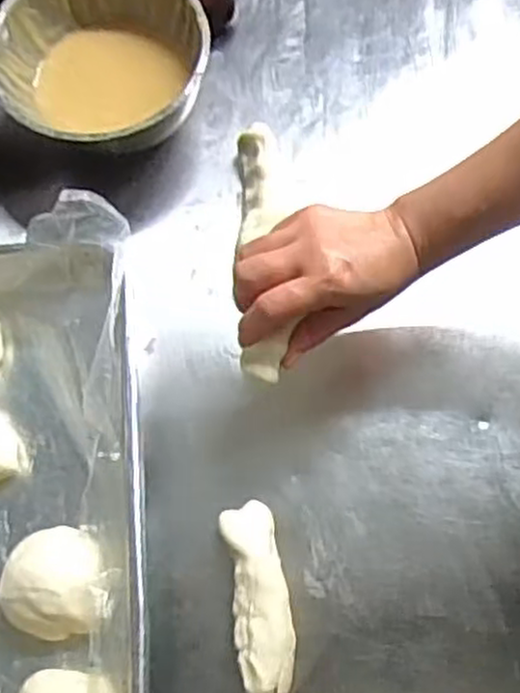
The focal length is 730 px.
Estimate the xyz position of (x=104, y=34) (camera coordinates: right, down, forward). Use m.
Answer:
(-0.122, -0.256, 0.679)

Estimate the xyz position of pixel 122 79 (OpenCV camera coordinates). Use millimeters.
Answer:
(-109, -219, 676)

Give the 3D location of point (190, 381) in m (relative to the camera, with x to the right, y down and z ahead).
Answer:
(-0.050, 0.032, 0.585)

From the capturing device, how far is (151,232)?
63.5cm

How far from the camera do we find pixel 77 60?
2.215ft

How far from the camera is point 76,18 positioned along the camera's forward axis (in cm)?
68.2

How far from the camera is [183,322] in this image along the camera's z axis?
0.61 metres

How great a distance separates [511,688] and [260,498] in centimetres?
22.3

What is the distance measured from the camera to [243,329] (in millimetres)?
475

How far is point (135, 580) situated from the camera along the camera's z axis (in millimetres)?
482

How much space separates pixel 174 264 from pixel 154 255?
17 millimetres

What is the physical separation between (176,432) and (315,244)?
0.627 feet

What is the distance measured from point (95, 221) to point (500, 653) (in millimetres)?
425

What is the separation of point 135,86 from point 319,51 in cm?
16.3

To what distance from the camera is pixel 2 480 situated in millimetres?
563

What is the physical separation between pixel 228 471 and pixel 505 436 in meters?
0.21

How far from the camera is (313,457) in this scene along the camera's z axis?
53.7 centimetres

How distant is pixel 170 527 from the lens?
0.53 m
